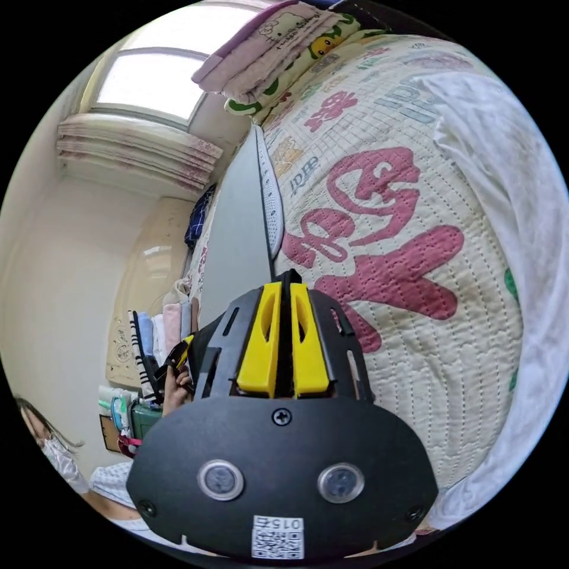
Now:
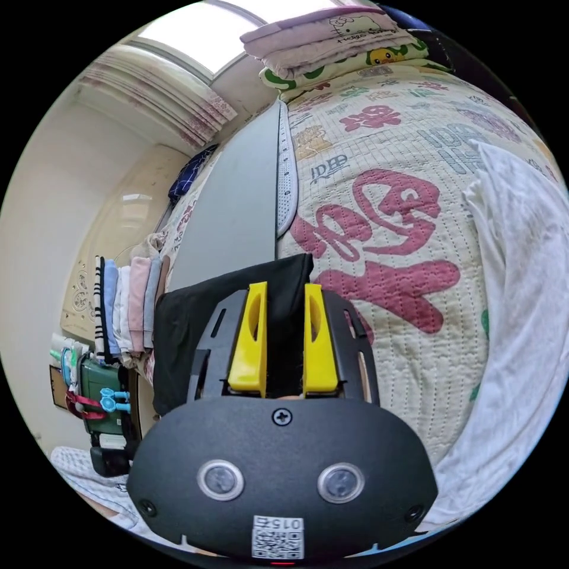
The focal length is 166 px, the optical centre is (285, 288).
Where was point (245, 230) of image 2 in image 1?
[246, 259]
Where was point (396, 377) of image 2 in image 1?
[414, 379]
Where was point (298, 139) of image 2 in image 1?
[274, 157]
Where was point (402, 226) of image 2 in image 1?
[383, 205]
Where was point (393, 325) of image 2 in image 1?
[399, 320]
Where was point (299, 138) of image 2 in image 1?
[275, 156]
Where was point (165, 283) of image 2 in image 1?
[197, 323]
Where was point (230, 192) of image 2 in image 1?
[231, 227]
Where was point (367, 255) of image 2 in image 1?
[354, 249]
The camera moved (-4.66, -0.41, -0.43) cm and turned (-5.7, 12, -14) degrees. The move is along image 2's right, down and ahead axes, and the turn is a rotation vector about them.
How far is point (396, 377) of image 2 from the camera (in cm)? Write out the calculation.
In image 1: (414, 379)
Lens distortion: too large to triangulate
Depth by eye ~ 12.5 cm
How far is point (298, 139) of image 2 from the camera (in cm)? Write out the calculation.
In image 1: (274, 157)
Lens distortion: too large to triangulate
Depth by eye ~ 34.0 cm
